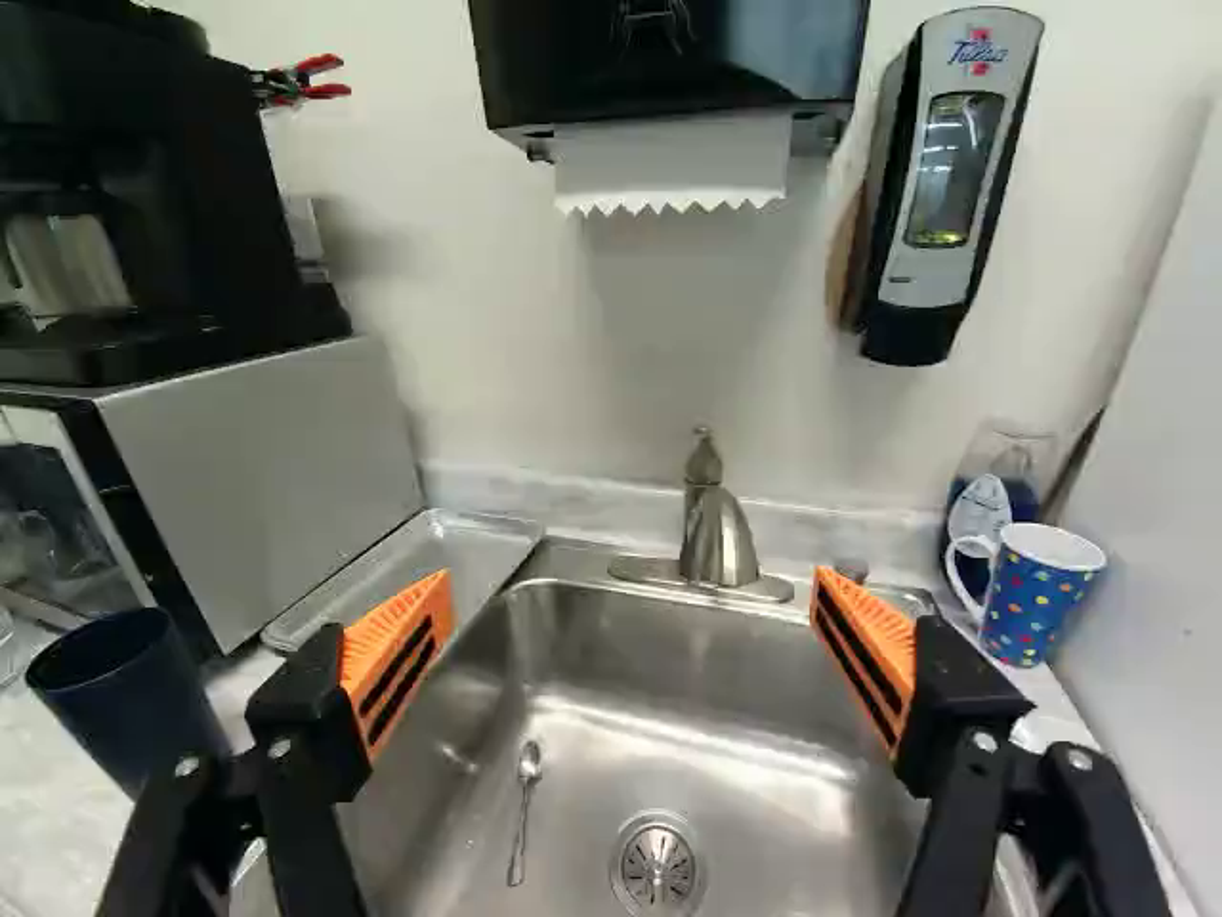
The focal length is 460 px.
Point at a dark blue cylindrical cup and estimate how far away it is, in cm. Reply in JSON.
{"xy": [140, 705], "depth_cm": 32.4}
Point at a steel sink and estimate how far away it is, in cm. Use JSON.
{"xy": [594, 660], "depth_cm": 67.7}
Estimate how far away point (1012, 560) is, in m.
0.469
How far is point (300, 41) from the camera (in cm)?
56.7
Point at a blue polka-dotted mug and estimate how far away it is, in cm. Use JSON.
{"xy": [1049, 595], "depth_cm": 45.3}
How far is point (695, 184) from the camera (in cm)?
37.7
